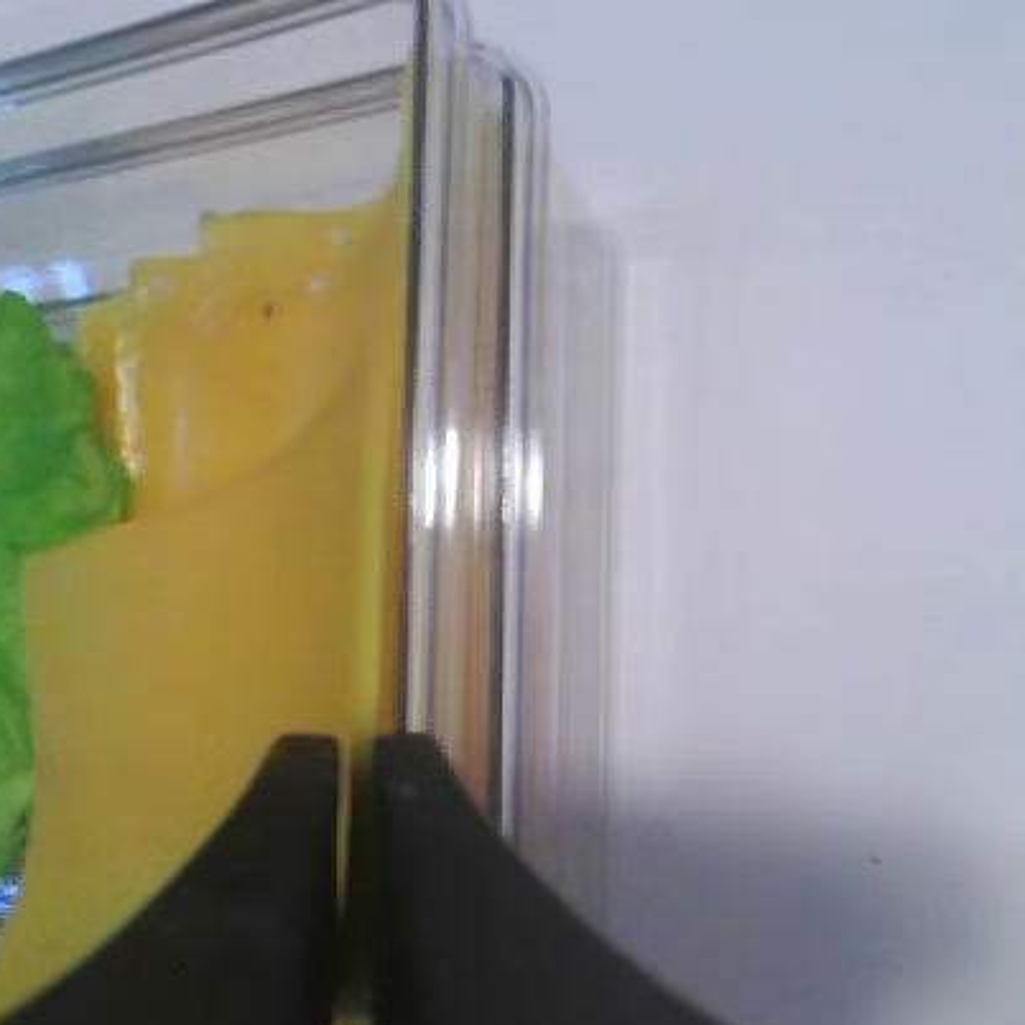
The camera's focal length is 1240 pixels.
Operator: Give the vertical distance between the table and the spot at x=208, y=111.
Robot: 0.023 m.
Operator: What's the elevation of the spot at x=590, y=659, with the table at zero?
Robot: 0.000 m.
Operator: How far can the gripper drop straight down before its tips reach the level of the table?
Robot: 0.078 m.
